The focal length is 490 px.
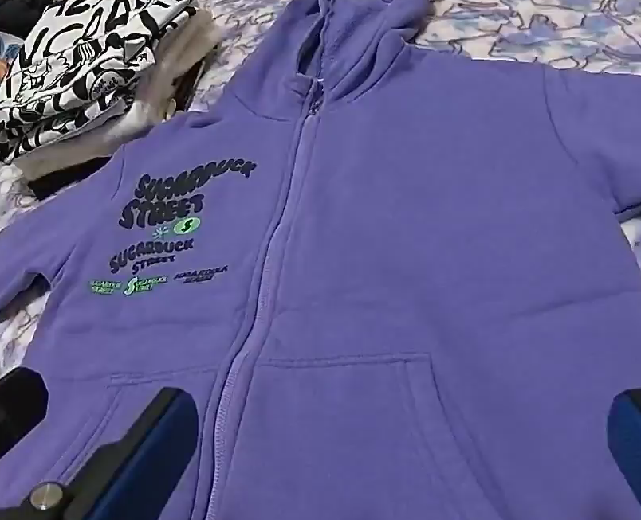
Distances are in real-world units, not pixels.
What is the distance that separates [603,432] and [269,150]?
37.7 centimetres

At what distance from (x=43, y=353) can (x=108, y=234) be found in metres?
0.135

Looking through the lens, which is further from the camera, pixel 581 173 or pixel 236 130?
pixel 236 130

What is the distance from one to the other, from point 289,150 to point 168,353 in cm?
22.1

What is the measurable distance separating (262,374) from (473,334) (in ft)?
0.414

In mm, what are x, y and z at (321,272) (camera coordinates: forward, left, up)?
(337, -1, -9)

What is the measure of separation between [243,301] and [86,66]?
0.385 m

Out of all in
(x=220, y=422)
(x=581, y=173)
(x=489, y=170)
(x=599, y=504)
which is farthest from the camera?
(x=489, y=170)

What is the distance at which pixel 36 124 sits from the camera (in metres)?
0.568

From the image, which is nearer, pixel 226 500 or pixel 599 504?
pixel 599 504

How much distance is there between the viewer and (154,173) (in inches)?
19.68

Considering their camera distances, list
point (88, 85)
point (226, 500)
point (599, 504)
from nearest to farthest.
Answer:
point (599, 504), point (226, 500), point (88, 85)

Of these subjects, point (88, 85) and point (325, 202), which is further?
point (88, 85)

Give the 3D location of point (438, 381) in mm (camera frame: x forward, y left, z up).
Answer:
(249, -62, -66)

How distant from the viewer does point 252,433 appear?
0.851ft

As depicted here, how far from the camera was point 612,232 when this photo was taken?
27.0 cm

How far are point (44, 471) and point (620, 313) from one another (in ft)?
1.308

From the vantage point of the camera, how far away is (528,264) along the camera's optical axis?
0.927ft

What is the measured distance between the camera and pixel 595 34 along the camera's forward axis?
0.434 m

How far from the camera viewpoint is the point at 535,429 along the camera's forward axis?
0.688 feet

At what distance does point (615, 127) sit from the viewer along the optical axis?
0.326 meters

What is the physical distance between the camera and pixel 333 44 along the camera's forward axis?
0.530 metres

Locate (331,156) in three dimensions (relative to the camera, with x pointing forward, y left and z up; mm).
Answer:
(418, -8, 90)
